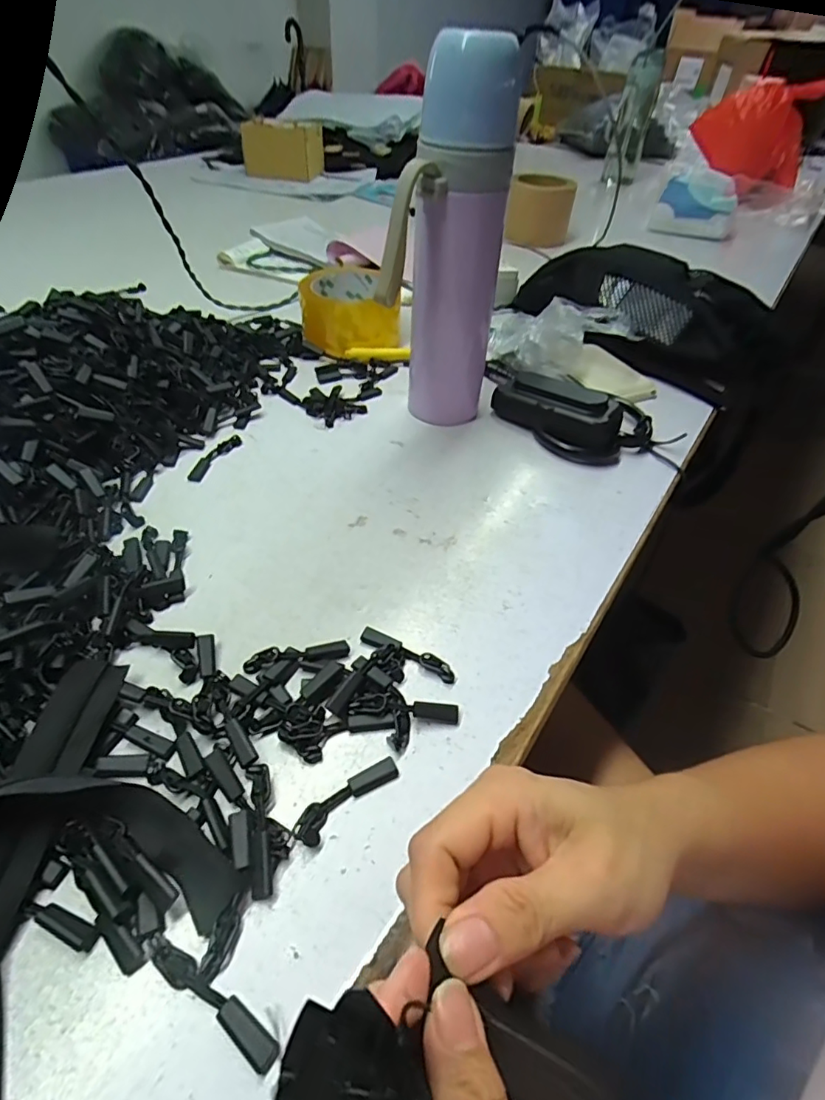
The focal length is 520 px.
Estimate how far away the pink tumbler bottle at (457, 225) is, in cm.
37.8
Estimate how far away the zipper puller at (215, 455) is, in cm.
41.2
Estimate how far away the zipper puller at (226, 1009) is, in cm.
19.1
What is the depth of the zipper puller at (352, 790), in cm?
24.2
